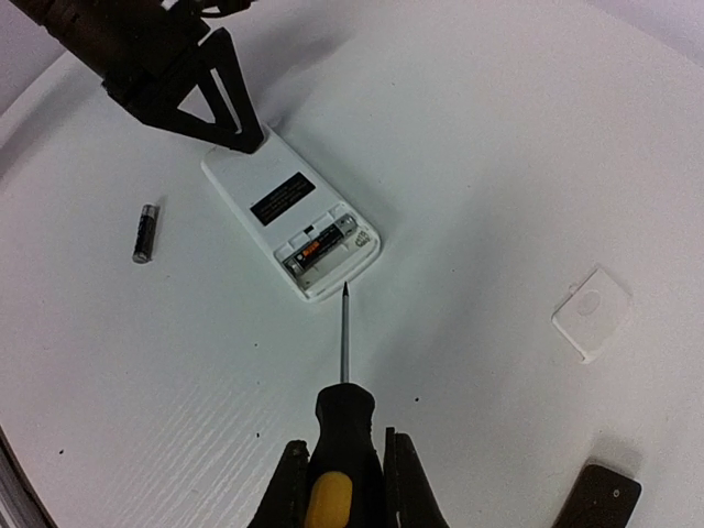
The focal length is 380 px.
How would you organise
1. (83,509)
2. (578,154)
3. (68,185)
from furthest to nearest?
(68,185) > (578,154) > (83,509)

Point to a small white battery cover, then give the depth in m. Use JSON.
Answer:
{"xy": [592, 312], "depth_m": 0.179}

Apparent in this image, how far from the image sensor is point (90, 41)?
143mm

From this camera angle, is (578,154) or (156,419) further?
(578,154)

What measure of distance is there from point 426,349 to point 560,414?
0.267ft

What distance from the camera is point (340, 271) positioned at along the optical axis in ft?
0.648

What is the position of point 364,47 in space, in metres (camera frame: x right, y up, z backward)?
(0.018, 0.190, -0.294)

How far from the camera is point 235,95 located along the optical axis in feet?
0.656

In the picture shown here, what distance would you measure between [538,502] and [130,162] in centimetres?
36.6

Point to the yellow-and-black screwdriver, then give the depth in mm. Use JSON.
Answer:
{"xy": [344, 435], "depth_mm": 88}

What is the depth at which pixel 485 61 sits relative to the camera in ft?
0.898

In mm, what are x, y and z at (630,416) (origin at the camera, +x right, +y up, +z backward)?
(157, -83, -155)

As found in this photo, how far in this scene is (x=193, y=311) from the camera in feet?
0.694

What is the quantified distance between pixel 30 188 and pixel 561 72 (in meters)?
0.518

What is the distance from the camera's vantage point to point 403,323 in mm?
195

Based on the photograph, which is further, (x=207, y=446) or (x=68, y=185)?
(x=68, y=185)

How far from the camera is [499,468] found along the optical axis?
0.158 metres

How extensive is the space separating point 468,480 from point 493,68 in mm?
296

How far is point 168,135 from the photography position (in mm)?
279
